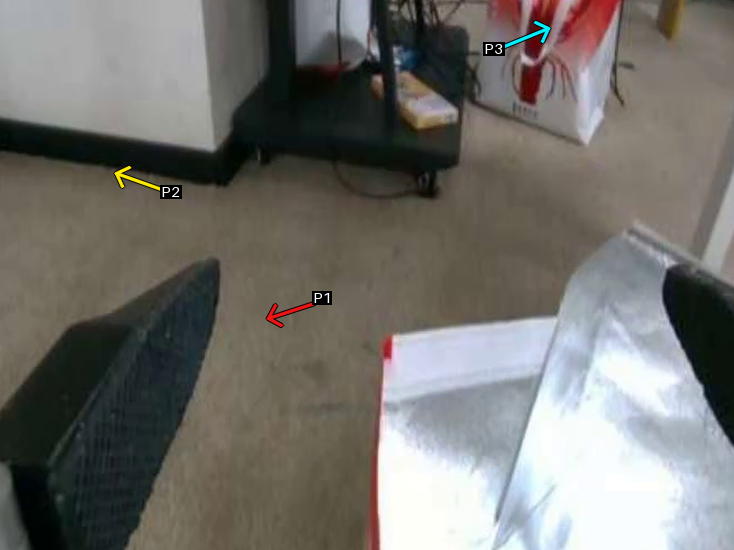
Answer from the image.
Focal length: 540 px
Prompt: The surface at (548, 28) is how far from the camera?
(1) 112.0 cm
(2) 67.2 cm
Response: (1)

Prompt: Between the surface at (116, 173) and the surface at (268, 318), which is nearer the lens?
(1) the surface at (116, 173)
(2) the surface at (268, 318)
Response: (2)

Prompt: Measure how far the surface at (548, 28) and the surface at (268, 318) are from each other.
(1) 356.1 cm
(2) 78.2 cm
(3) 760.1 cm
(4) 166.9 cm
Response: (2)

